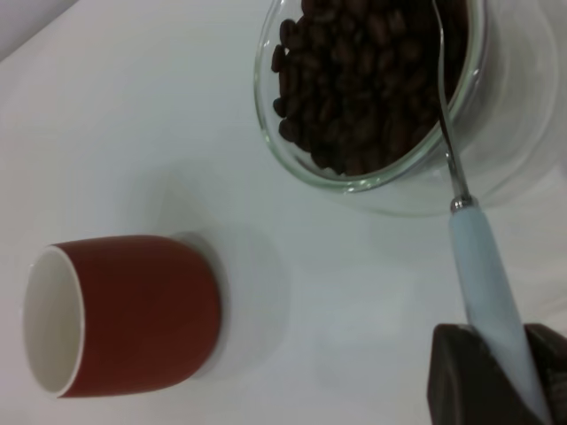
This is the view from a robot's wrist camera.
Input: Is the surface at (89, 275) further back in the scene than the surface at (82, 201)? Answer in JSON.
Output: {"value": false}
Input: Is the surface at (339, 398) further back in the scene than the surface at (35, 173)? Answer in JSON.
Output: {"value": false}
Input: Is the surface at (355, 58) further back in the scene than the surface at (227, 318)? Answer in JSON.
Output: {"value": false}
